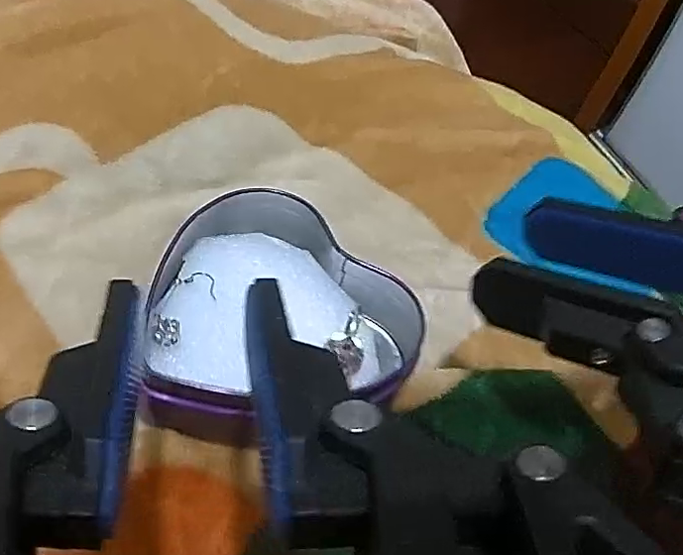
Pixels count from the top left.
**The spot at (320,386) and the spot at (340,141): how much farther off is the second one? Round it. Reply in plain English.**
How much farther the spot at (340,141) is than the spot at (320,386) from the camera: 0.21 metres.

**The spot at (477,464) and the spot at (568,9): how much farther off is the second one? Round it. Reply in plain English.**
How much farther the spot at (568,9) is than the spot at (477,464) from the camera: 1.76 metres.

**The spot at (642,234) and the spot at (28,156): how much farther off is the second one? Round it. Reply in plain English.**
How much farther the spot at (28,156) is than the spot at (642,234) from the camera: 0.09 metres.

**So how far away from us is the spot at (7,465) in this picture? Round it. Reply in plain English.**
The spot at (7,465) is at a depth of 0.07 metres.

